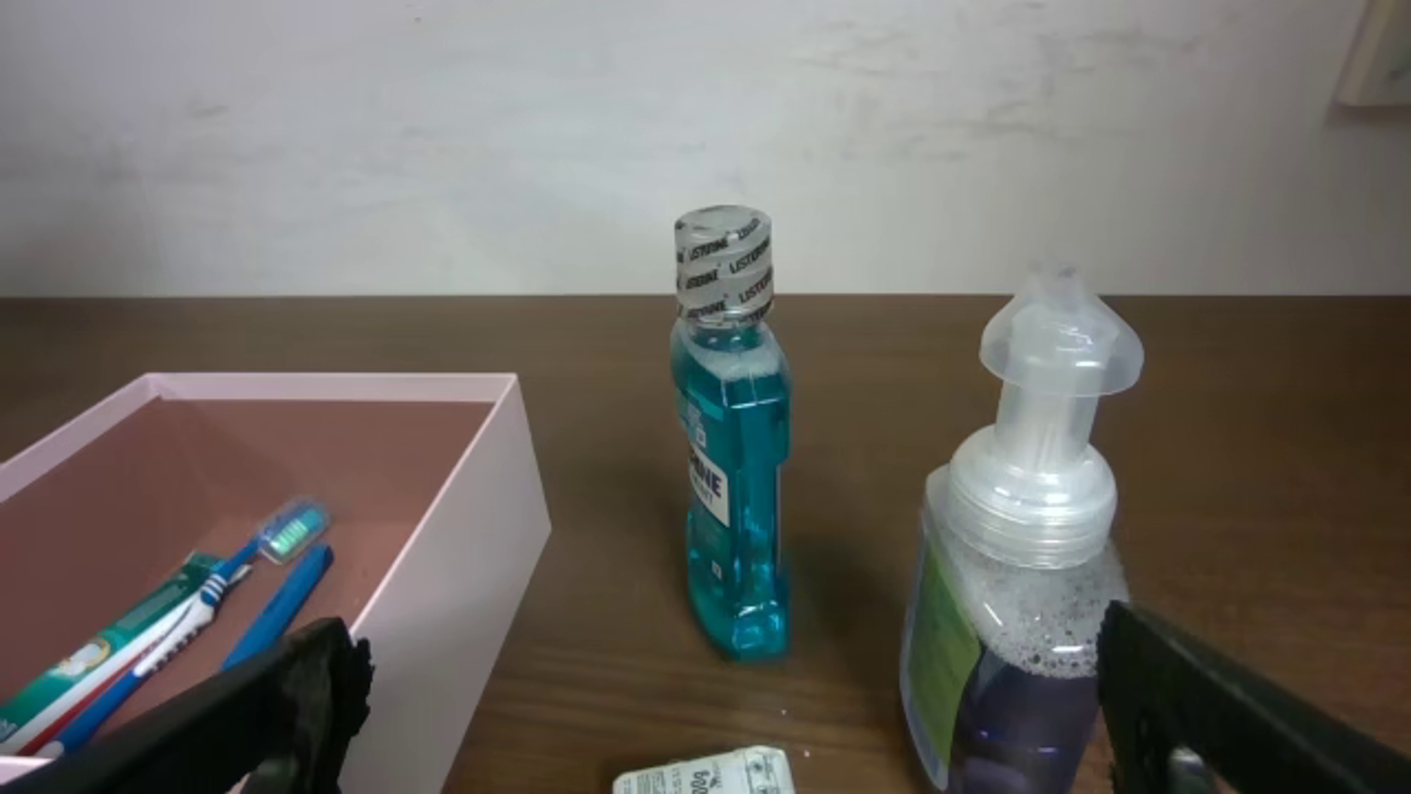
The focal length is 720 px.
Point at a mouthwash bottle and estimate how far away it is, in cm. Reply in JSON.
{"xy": [728, 356], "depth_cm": 23.1}
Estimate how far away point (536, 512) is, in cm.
34.7
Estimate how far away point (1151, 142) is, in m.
0.52
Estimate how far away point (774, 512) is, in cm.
25.8
